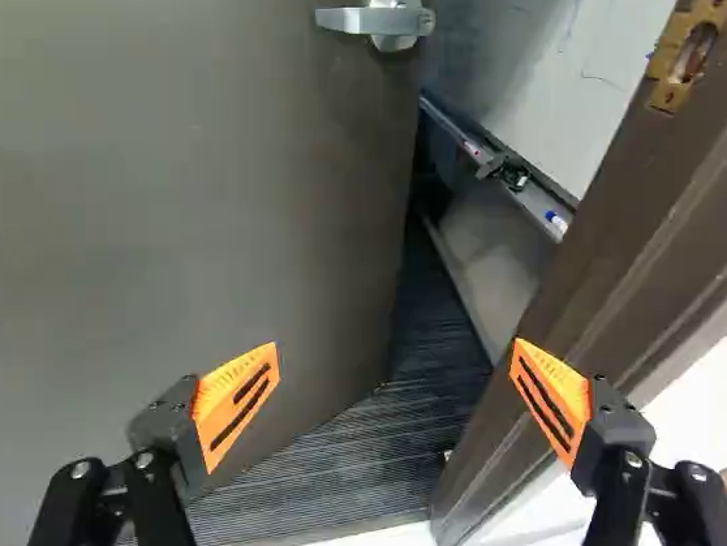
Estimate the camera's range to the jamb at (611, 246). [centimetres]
22.6 cm

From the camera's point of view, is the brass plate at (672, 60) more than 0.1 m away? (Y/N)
Y

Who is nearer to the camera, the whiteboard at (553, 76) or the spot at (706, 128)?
the spot at (706, 128)

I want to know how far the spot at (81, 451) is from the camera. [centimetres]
55.5 cm

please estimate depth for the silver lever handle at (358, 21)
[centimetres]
35.3 cm

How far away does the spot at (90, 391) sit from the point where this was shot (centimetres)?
49.8 cm

